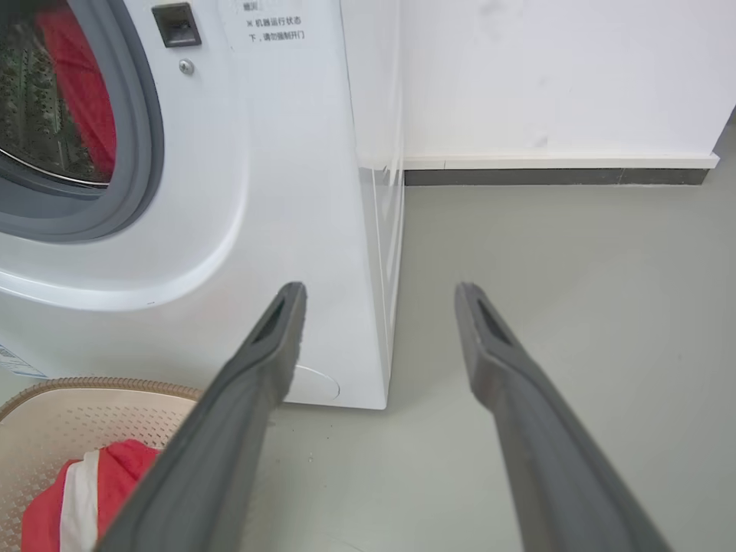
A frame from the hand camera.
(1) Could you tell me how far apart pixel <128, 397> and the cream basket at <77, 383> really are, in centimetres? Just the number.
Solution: 6.3
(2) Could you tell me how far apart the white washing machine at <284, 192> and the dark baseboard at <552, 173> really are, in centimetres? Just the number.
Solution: 78.8
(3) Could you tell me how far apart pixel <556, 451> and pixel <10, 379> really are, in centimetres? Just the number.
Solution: 88.4
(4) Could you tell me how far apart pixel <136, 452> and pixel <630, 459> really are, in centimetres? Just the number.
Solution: 64.4
